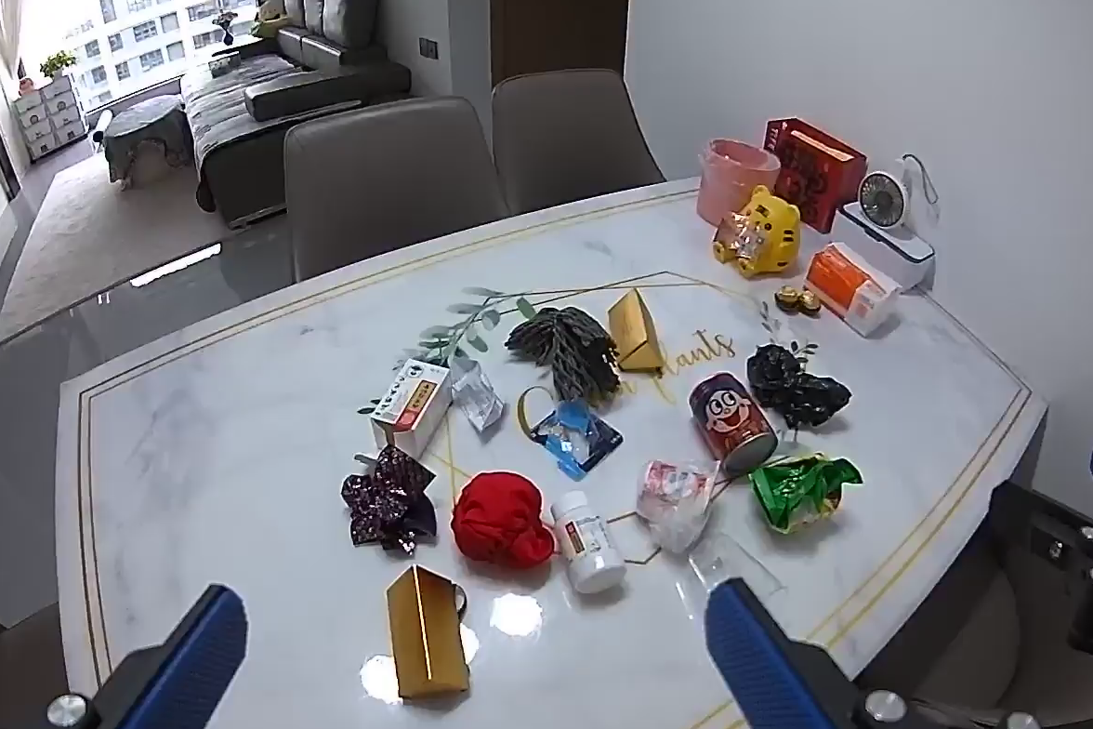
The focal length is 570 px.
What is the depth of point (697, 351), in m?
0.647
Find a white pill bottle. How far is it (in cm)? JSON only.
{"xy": [593, 539], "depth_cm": 44.1}
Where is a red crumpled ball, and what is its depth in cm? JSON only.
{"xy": [502, 521], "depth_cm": 44.3}
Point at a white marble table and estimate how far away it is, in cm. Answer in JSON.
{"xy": [249, 497], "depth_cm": 53.1}
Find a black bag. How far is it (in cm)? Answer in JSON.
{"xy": [797, 391], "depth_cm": 54.7}
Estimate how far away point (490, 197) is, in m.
1.037
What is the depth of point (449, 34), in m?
1.880
